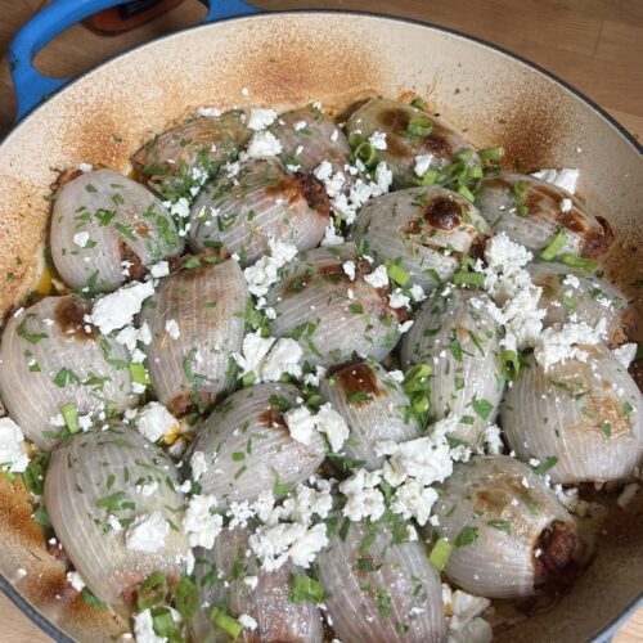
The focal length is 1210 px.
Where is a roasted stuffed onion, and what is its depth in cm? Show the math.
Location: (116, 511)
Endpoints: (91, 431), (134, 607)
Size in pixels = √((134 − 91)² + (607 − 431)²) = 181 px
Actual size ≈ 7.6 cm
Distance = focal length × actual size ÷ size in pixels = 1210 × 7.6 ÷ 181 = 50.8 cm
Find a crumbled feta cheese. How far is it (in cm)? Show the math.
Location: (120, 306)
Endpoints: (94, 324), (152, 284)
Size in pixels = √((152 − 94)² + (324 − 284)²) = 70 px
Actual size ≈ 3.2 cm
Distance = focal length × actual size ÷ size in pixels = 1210 × 3.2 ÷ 70 = 55.3 cm
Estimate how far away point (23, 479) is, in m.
0.537
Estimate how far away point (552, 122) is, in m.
0.636
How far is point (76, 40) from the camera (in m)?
0.704
